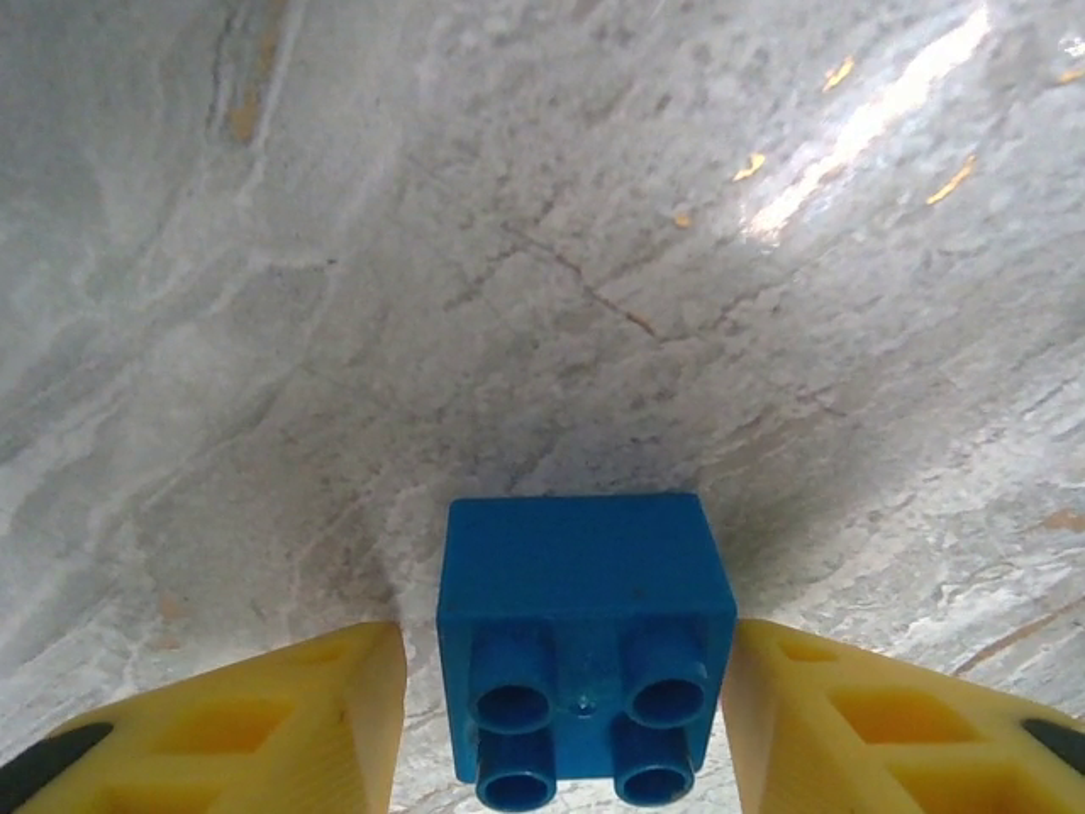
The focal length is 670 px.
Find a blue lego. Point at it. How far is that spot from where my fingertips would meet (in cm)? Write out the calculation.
Where the fingertips would meet: at (560, 658), depth: about 9.3 cm
Blue lego: at (585, 636), depth: about 6.9 cm
Forward = object depth - fingertip depth = 6.9 - 9.3 = -2.4 cm
Right of the fingertips: about 0.2 cm
Down from the fingertips: about -1.1 cm
Straight-line distance = sqrt(forward^2 + right^2 + down^2) = sqrt((-2.4)^2 + 0.2^2 + (-1.1)^2) = 2.6 cm
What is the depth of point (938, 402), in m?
0.08
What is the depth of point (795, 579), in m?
0.09
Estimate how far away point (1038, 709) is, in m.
0.07
